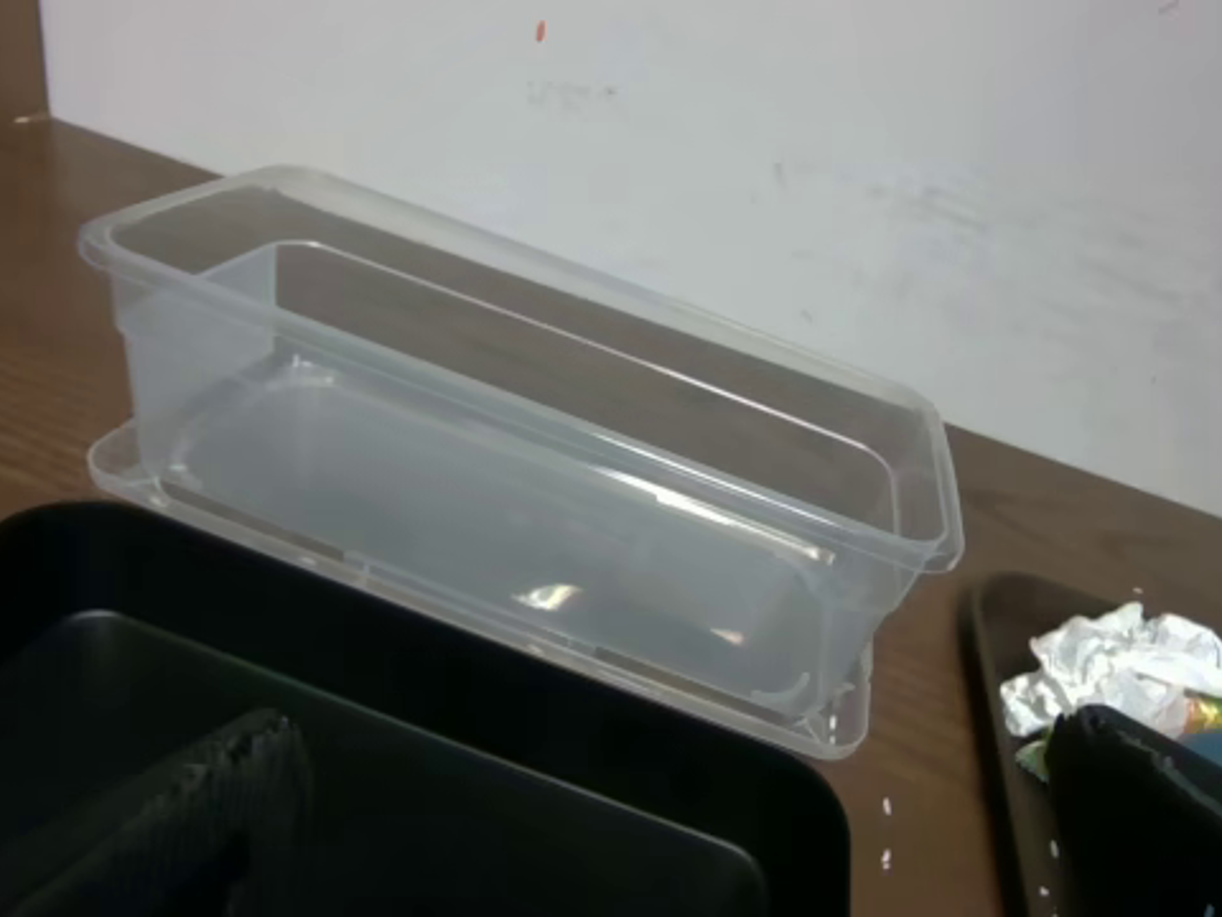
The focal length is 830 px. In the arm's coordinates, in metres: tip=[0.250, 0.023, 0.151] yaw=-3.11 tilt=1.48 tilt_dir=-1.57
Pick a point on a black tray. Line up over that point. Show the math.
Black tray: at (525, 793)
Spot straight below the gripper: below the image
Offset right in the image ≈ 0.001 m
Offset up in the image ≈ 0.109 m
Image right, in the arm's axes = (cos(yaw), sin(yaw)) = (cos(-3.11), sin(-3.11)) = (-1.000, -0.032)
Image up, in the arm's axes = (-sin(yaw), cos(yaw)) = (0.032, -1.000)
Move = offset right · image right + offset up · image up = 0.001 · (-1.000, -0.032) + 0.109 · (0.032, -1.000) = (0.002, -0.109) m
Target = tip + move = (0.250, 0.023) + (0.002, -0.109) = (0.252, -0.086) m
Distance to move = √(0.002² + (-0.109)²) = 0.109 m
Lined up before moving (within 0.02 m)? 0.109 ≥ 0.02, so no
